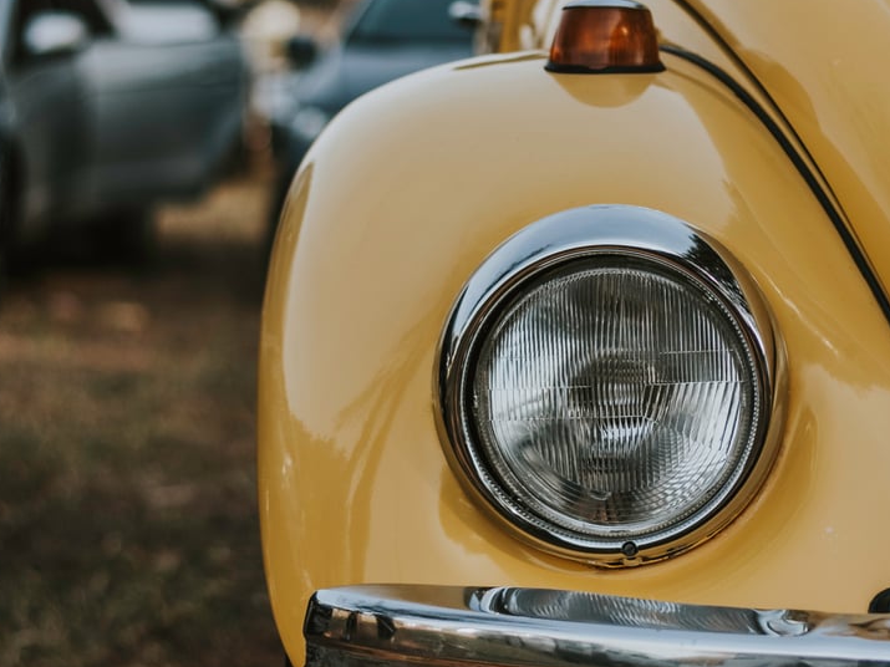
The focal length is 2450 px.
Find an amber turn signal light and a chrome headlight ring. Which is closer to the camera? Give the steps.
Amber turn signal light: pixel (605, 37), depth ~ 169.3 cm
Chrome headlight ring: pixel (611, 385), depth ~ 153.3 cm
Comparison: 153.3 < 169.3
Closer: chrome headlight ring
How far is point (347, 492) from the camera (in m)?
1.56
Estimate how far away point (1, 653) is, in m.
2.50
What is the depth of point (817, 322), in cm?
157.1
